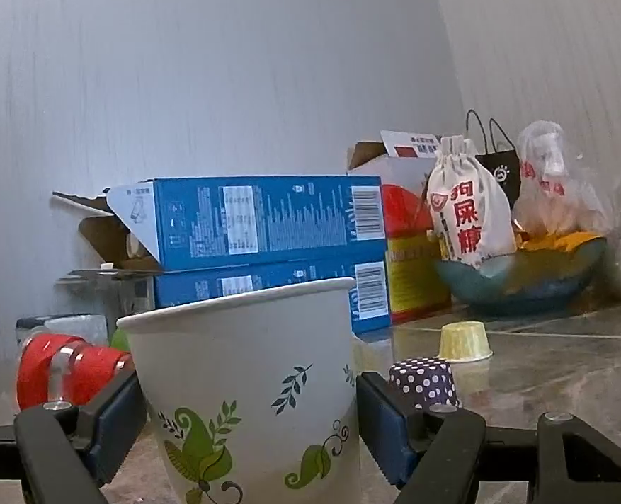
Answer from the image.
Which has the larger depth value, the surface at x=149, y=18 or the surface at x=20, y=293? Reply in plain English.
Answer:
Between the surface at x=149, y=18 and the surface at x=20, y=293, the more distant from the lens is the surface at x=149, y=18.
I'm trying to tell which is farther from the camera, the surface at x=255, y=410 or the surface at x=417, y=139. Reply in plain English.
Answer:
Of the surface at x=255, y=410 and the surface at x=417, y=139, the one with the larger depth is the surface at x=417, y=139.
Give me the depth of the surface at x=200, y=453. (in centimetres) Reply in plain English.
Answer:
The camera is separated from the surface at x=200, y=453 by 11.8 cm.
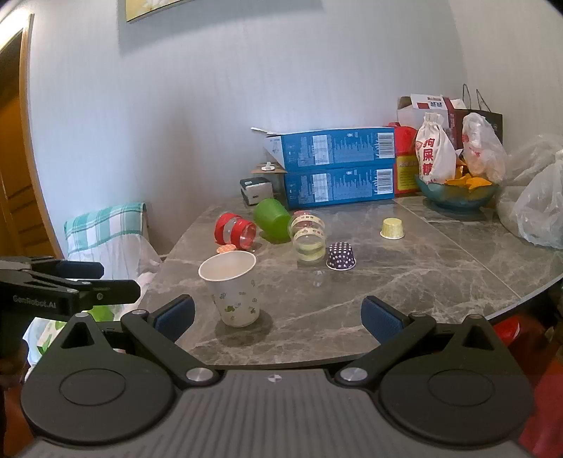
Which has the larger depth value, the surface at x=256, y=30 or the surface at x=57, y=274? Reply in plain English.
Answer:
Between the surface at x=256, y=30 and the surface at x=57, y=274, the more distant from the lens is the surface at x=256, y=30.
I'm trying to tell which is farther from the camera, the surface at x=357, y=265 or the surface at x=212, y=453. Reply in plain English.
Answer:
Of the surface at x=357, y=265 and the surface at x=212, y=453, the one with the larger depth is the surface at x=357, y=265.
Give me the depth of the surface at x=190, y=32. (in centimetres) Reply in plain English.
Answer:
The camera is separated from the surface at x=190, y=32 by 69.6 cm.
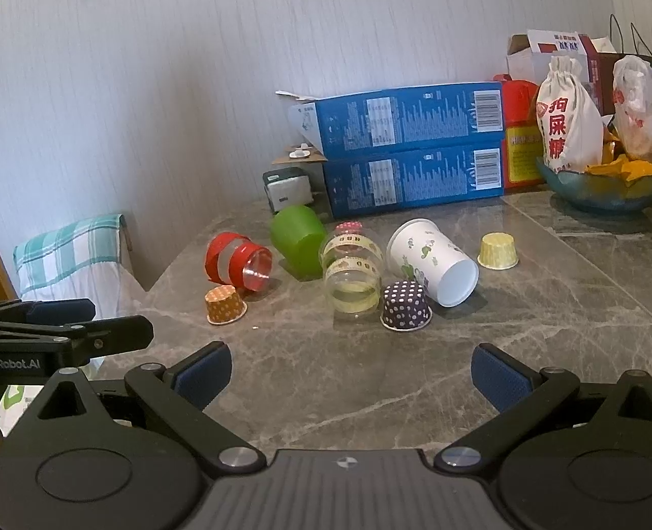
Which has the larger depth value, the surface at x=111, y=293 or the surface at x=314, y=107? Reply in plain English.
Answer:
Between the surface at x=111, y=293 and the surface at x=314, y=107, the more distant from the lens is the surface at x=111, y=293.
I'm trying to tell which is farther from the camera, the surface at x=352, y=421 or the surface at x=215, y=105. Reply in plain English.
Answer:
Of the surface at x=352, y=421 and the surface at x=215, y=105, the one with the larger depth is the surface at x=215, y=105.
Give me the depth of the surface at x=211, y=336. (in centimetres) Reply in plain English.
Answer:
The camera is separated from the surface at x=211, y=336 by 38.6 cm.
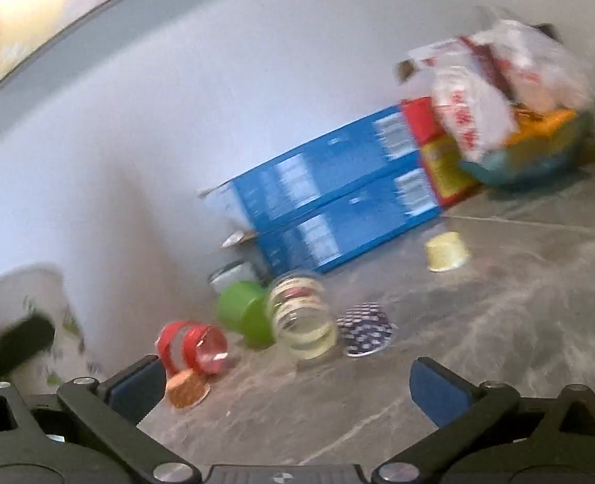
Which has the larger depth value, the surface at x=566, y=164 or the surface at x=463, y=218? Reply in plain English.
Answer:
Between the surface at x=566, y=164 and the surface at x=463, y=218, the more distant from the lens is the surface at x=463, y=218.
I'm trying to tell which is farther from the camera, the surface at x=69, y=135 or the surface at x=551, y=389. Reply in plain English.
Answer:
Of the surface at x=69, y=135 and the surface at x=551, y=389, the one with the larger depth is the surface at x=69, y=135.
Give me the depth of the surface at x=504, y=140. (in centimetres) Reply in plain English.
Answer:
The camera is separated from the surface at x=504, y=140 by 47.2 cm.
